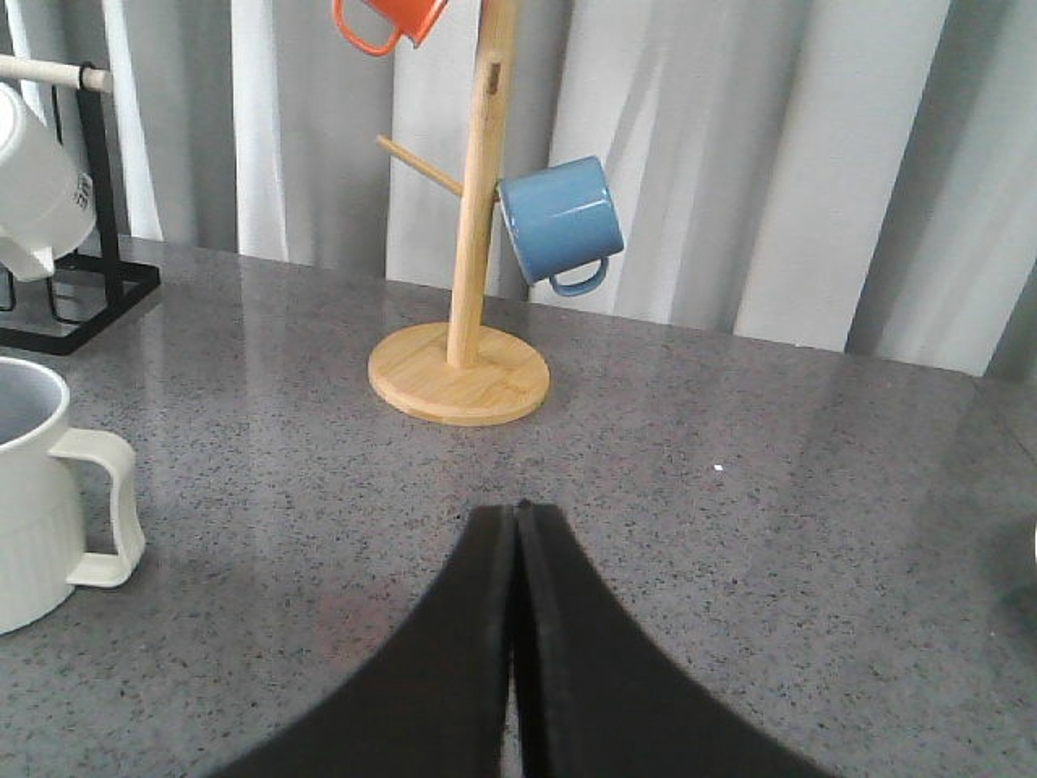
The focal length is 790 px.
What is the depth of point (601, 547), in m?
0.439
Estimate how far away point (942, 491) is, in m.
0.527
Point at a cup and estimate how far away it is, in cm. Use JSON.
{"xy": [559, 211], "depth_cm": 49.3}
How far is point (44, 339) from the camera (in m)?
0.536
